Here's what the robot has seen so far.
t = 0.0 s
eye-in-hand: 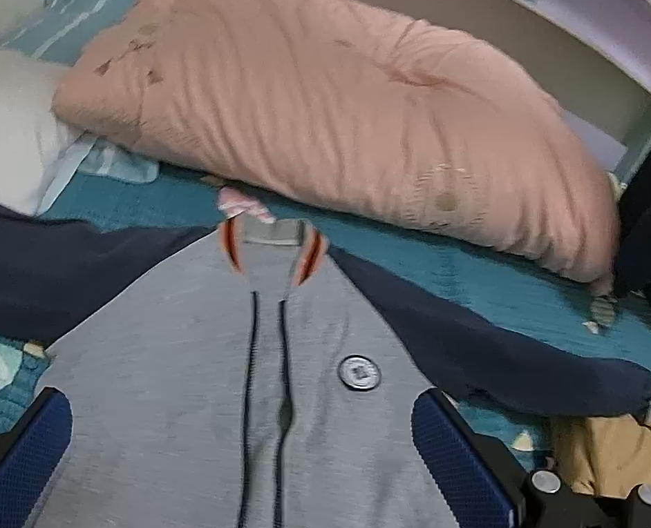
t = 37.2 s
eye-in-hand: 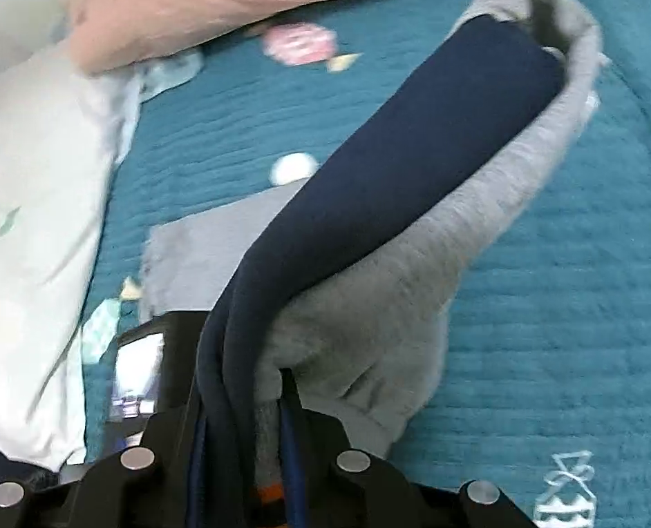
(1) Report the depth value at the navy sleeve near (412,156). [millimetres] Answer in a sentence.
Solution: It's about 105 millimeters away.
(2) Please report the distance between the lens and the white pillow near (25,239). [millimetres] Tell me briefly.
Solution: Roughly 533 millimeters from the viewpoint.
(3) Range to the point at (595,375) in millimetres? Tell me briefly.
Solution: About 258 millimeters.
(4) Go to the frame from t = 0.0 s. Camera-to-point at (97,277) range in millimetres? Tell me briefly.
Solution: Roughly 420 millimeters.
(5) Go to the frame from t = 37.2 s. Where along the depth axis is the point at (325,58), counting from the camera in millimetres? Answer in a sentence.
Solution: I'd estimate 449 millimeters.
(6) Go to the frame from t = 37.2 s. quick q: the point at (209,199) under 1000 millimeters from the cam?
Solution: Yes.
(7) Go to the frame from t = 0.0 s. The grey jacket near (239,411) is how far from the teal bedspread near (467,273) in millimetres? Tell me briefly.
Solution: 410 millimeters or so.
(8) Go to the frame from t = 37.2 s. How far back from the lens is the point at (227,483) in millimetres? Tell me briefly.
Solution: About 88 millimeters from the camera.
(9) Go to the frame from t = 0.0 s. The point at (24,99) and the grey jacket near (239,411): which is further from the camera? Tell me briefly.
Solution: Probably the point at (24,99).
